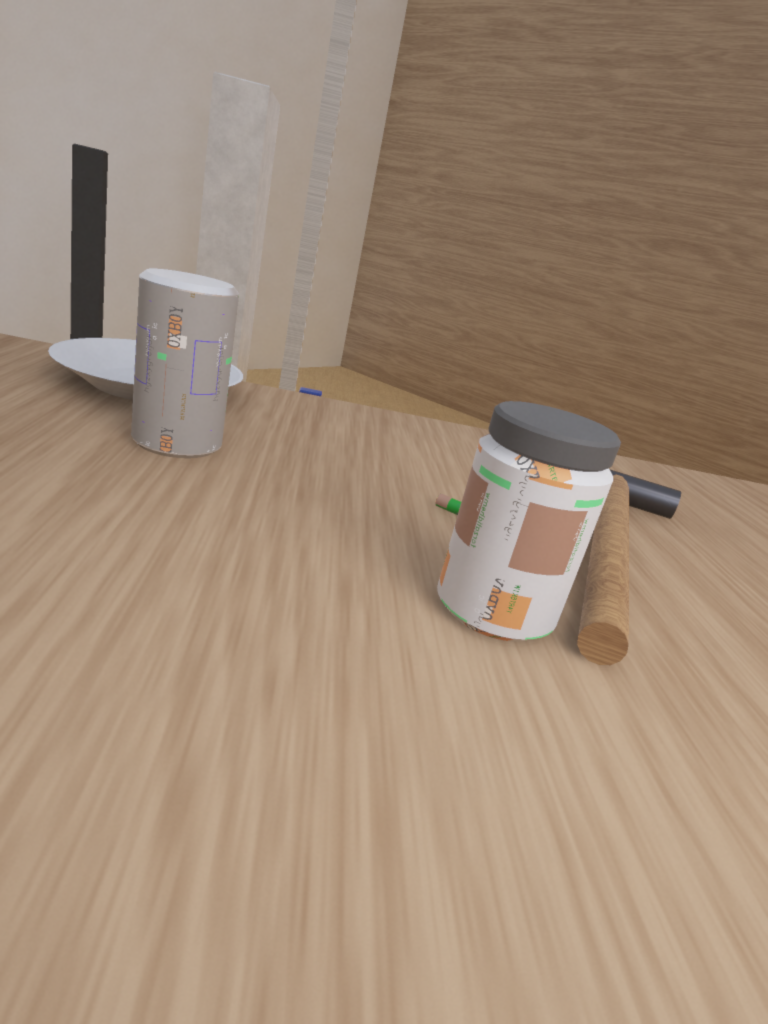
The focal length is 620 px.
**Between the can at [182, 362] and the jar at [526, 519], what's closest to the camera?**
The jar is nearer the lens.

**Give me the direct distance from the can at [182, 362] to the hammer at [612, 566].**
I get 309 mm.

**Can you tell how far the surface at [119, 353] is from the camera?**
628 mm.

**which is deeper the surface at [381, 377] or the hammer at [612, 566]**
My answer is the surface at [381, 377].

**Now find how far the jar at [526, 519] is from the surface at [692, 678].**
Straight line: 135 mm.

